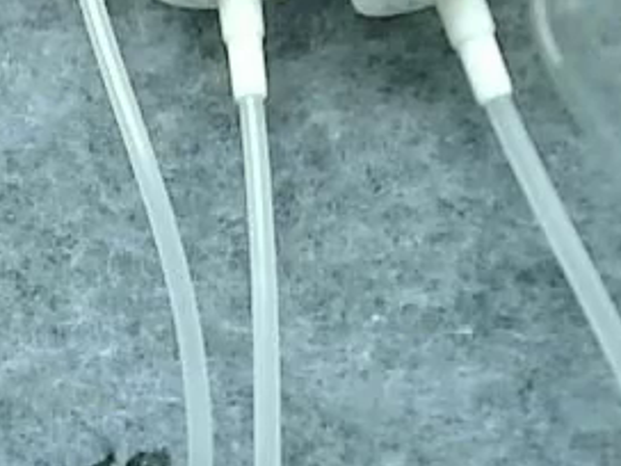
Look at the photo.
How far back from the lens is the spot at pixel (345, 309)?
The camera is 5.3in from the spot at pixel (345, 309).
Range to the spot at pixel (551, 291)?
5.3in.
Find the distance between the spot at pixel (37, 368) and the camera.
It's roughly 5.3in from the lens.
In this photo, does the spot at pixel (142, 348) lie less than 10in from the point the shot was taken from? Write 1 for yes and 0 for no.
1
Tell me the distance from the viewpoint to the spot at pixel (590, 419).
Roughly 5.2in from the viewpoint.
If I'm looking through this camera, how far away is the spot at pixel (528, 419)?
Estimated at 5.2in.
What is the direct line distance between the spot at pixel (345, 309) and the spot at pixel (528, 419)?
1.0in or so.
